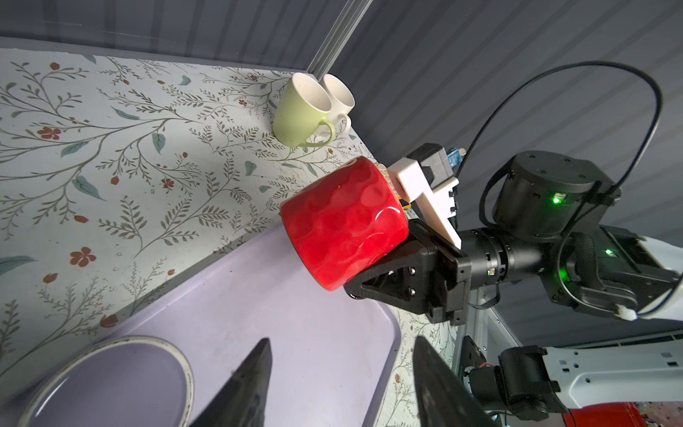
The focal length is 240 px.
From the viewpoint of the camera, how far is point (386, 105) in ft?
2.178

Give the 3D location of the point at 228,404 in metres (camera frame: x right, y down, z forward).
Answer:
(-0.030, 0.047, 0.063)

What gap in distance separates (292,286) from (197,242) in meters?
0.130

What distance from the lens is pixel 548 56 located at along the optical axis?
471 mm

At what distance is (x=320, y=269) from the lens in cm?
18.3

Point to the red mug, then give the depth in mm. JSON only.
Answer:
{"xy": [343, 225], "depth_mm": 180}

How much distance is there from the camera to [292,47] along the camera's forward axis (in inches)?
23.60

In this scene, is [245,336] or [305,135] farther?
[305,135]

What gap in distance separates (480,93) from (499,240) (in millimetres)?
447

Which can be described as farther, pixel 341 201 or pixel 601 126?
pixel 601 126

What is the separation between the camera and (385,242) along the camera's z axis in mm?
190

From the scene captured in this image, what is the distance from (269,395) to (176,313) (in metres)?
0.125

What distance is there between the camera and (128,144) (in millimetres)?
286

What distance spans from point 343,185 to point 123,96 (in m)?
0.334

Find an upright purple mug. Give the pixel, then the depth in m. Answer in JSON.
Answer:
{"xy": [110, 381], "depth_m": 0.136}

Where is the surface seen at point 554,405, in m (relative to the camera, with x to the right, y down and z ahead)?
(0.315, 0.265, 0.354)

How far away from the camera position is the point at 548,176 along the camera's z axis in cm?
19.2

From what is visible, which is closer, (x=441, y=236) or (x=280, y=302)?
(x=441, y=236)

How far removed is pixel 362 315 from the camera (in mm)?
384
